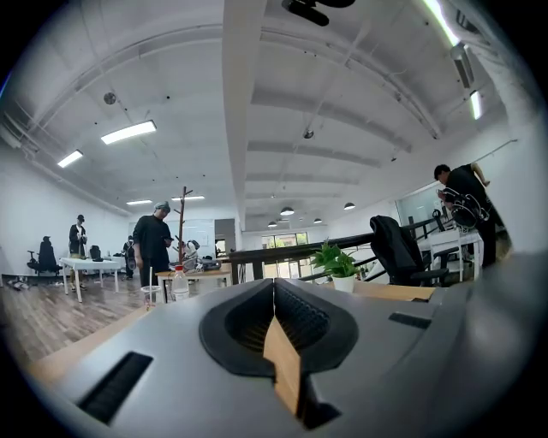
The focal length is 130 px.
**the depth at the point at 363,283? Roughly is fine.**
62 cm.

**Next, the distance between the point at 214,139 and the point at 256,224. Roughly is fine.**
About 529 cm.

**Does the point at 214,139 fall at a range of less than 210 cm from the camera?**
No

